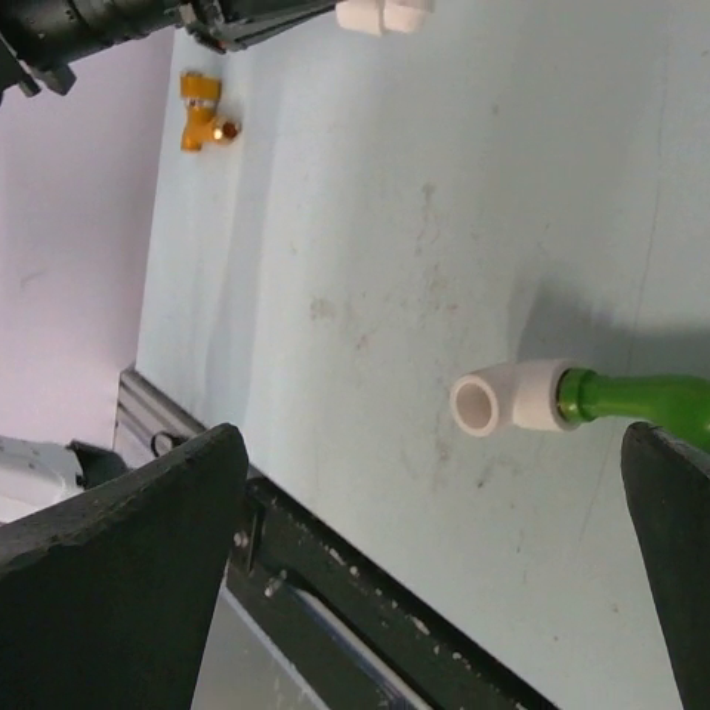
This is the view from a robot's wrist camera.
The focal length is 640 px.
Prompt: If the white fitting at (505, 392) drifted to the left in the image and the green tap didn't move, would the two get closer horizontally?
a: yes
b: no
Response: b

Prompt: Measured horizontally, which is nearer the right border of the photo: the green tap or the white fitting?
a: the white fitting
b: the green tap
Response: b

